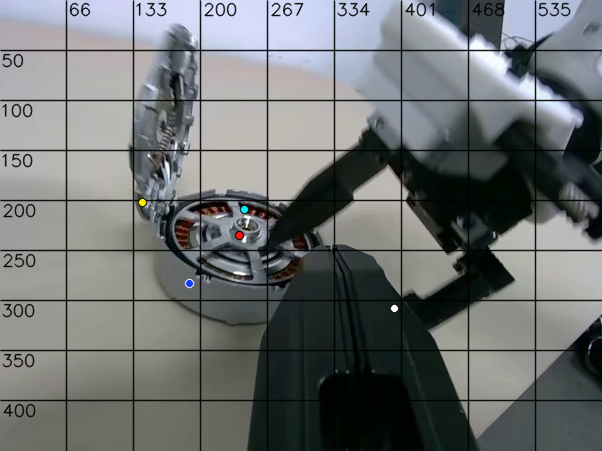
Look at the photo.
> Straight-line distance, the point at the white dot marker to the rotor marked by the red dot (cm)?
13.7 centimeters
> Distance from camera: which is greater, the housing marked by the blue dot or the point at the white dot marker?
the housing marked by the blue dot
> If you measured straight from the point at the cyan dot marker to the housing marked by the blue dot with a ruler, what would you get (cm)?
6.6 centimeters
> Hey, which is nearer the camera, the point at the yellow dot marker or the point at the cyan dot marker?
the point at the yellow dot marker
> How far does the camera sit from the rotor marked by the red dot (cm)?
19.6 centimeters
